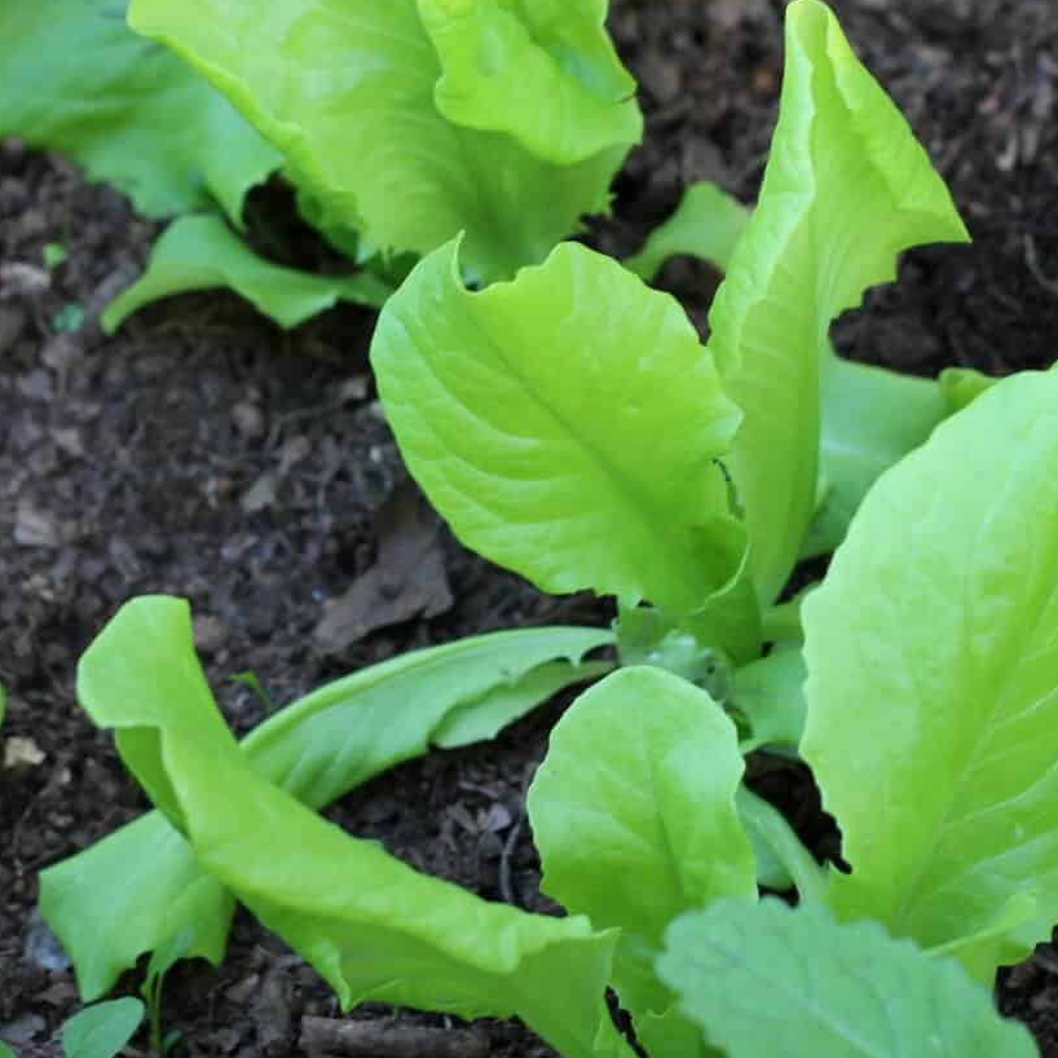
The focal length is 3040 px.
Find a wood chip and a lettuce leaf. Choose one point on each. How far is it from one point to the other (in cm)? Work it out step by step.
Wood chip: pixel (395, 1041), depth: about 50.4 cm
Lettuce leaf: pixel (365, 886), depth: about 43.1 cm
Offset across the image: about 4.1 cm
Depth offset = 50.4 - 43.1 = 7.3 cm
Total distance = sqrt(offset across the image^2 + depth offset^2) = sqrt(4.1^2 + 7.3^2) = 8.4 cm
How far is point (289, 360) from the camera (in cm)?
61.0
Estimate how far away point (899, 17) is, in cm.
67.0
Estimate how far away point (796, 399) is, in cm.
50.7
